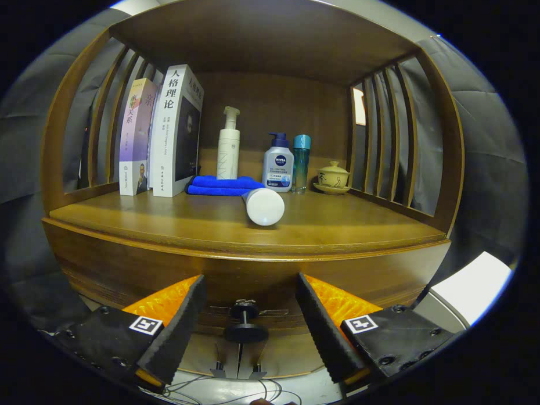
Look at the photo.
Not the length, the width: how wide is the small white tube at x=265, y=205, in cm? 3.5
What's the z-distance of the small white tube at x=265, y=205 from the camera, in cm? 17.5
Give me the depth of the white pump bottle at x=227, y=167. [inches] 14.2
